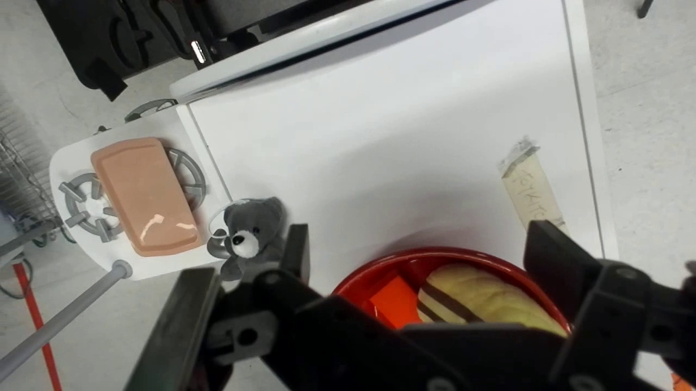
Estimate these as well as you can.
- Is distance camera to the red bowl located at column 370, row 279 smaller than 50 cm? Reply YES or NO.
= YES
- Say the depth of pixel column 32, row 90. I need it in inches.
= 46.0
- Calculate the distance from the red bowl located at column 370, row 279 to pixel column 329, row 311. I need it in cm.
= 17.2
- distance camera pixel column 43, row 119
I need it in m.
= 1.200
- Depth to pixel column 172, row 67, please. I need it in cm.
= 108.1
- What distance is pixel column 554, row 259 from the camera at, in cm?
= 14.1
